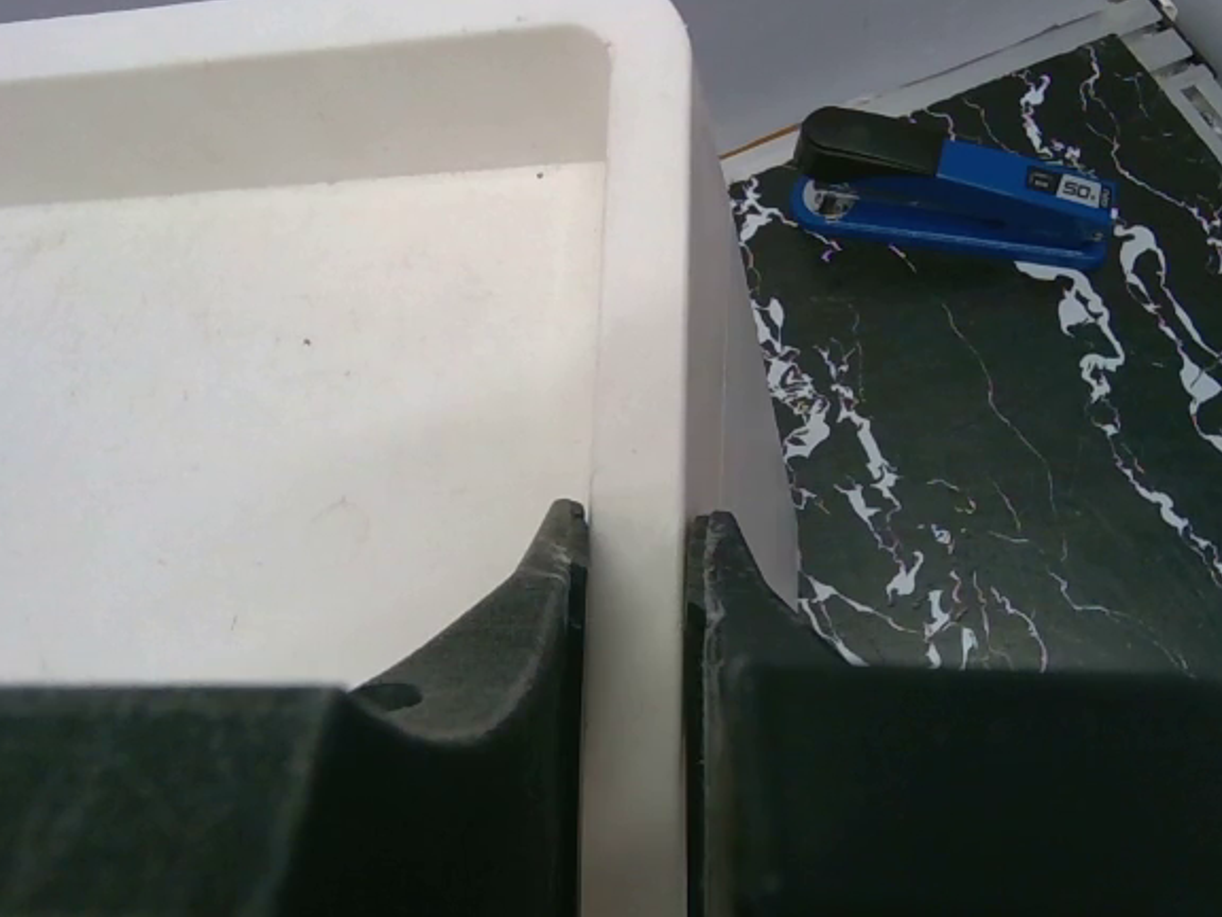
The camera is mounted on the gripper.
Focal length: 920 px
Looking at the blue stapler, how wide is it? Answer: Around 2.0 inches.
How long do you think the blue stapler is? Answer: Around 5.8 inches.
